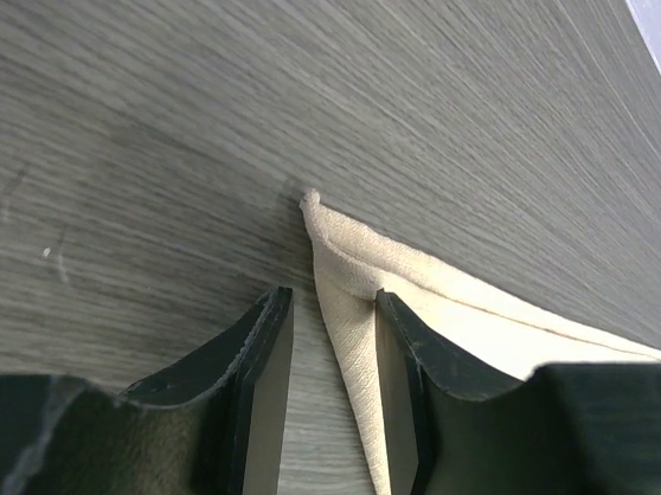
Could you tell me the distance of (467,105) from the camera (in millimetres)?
191

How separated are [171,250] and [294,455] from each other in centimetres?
9.0

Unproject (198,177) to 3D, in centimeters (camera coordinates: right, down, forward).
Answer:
(-3.7, -2.0, 13.0)

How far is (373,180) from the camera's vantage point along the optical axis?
16.8 cm

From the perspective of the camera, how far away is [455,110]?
0.187 metres

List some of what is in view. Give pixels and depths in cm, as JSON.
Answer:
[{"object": "table", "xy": [200, 76], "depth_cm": 12.5}]

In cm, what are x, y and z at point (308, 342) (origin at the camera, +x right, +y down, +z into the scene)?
(-0.8, 3.3, 16.3)

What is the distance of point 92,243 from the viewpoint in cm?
11.7

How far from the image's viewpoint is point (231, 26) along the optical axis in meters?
0.128

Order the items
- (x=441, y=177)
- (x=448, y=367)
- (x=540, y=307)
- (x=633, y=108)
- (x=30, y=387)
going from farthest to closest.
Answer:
(x=633, y=108) > (x=540, y=307) > (x=441, y=177) > (x=448, y=367) > (x=30, y=387)

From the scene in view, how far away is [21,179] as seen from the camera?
0.106 metres

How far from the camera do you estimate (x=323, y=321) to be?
0.544ft

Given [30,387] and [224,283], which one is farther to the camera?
[224,283]

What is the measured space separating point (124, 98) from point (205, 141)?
2.3 centimetres

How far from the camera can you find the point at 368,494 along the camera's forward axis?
19.8cm

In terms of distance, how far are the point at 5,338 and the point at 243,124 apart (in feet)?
0.263

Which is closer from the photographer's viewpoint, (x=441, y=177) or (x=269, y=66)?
(x=269, y=66)

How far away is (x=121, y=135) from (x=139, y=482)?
0.094 m
